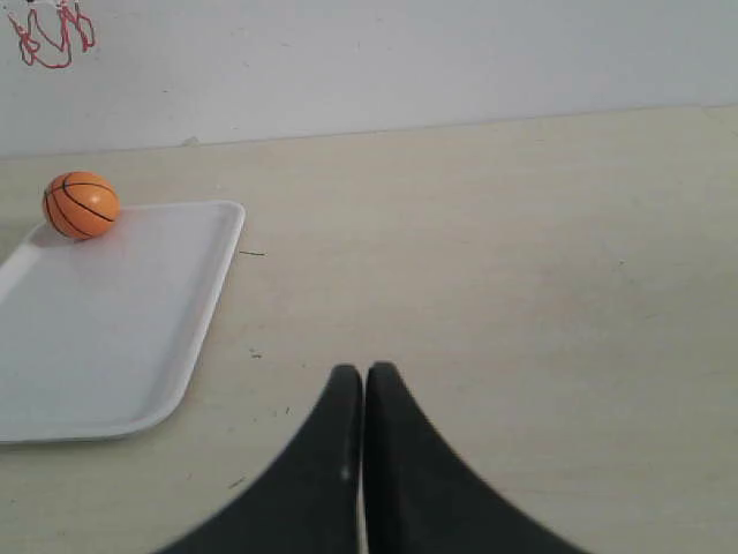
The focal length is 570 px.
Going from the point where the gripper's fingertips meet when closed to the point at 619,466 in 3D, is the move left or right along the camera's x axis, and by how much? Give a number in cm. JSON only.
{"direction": "right", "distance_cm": 12.7}

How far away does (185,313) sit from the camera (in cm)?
42.2

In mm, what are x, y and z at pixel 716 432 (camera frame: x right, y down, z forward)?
(185, 94, 304)

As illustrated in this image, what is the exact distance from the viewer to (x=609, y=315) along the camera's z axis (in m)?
0.381

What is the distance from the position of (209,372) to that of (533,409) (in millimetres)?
203

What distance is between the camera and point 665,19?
1.937 ft

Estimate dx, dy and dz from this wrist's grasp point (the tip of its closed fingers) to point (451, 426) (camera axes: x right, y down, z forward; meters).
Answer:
(0.046, 0.063, 0.201)

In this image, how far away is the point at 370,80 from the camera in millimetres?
633

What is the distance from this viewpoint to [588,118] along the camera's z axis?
0.644 m

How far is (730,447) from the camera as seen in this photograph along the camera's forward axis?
29.7 cm

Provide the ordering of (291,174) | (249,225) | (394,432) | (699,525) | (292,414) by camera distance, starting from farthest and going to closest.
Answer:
(291,174), (249,225), (292,414), (699,525), (394,432)

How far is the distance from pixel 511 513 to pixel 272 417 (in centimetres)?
28.7

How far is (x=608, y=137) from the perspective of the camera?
23.54 inches

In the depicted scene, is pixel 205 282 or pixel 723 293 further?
pixel 205 282

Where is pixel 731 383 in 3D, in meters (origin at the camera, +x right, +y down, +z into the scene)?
(0.209, 0.074, 0.329)

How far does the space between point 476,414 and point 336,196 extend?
0.281 m

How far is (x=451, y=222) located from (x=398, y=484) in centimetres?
42.5

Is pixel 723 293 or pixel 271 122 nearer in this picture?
pixel 723 293

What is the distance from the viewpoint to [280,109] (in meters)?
0.653

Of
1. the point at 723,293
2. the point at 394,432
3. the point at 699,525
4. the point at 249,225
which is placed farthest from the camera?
the point at 249,225

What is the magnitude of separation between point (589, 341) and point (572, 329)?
0.045ft

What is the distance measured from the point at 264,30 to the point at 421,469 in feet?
1.964

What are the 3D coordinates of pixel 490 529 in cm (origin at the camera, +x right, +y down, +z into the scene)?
(1.4, 3.1, 6.4)

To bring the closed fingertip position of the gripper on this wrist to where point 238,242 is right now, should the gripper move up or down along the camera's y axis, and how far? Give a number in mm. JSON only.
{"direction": "up", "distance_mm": 44}

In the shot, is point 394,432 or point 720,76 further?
point 720,76

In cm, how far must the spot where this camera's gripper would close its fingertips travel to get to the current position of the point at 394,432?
3.2

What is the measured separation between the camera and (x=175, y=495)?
302mm
